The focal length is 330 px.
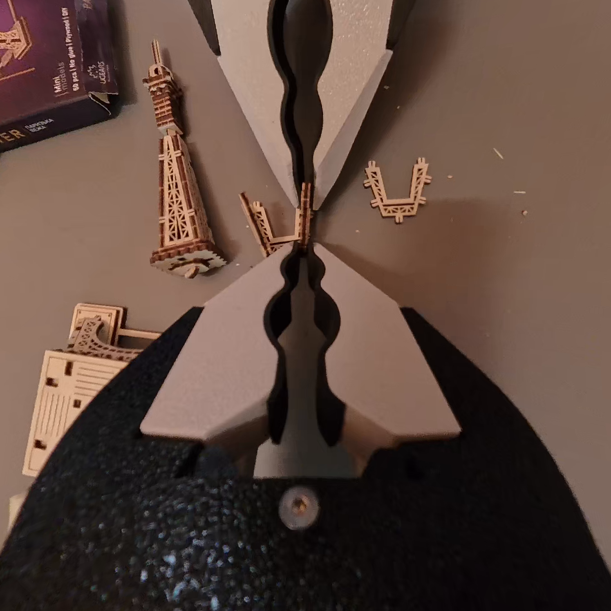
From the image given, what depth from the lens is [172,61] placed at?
0.170 meters

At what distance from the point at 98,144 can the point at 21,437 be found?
0.156 metres

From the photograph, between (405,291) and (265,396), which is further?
(405,291)

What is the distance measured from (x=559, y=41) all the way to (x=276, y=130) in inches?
5.88

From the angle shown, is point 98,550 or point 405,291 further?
point 405,291

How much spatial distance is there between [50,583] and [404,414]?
0.061 meters

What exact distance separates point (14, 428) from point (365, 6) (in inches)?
9.37

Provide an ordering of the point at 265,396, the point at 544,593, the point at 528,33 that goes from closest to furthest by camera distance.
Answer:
the point at 544,593
the point at 265,396
the point at 528,33

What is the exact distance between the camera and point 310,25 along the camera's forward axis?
0.163m

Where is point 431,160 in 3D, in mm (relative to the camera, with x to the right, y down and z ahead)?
(61, -71, 155)

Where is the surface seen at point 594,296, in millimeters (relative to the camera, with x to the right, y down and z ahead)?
(126, -5, 145)

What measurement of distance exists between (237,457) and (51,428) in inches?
3.96

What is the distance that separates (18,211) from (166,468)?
0.192 metres

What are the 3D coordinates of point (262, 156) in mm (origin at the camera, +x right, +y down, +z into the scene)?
(-22, -77, 163)

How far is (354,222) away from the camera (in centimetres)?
15.7

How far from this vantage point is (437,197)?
6.06 inches

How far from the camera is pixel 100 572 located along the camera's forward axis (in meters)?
0.046

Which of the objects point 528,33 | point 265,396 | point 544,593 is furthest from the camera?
point 528,33

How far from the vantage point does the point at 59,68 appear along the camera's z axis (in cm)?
15.6

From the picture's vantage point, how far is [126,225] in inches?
6.63

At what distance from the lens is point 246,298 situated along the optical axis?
0.329 ft

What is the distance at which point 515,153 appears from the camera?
0.496 feet
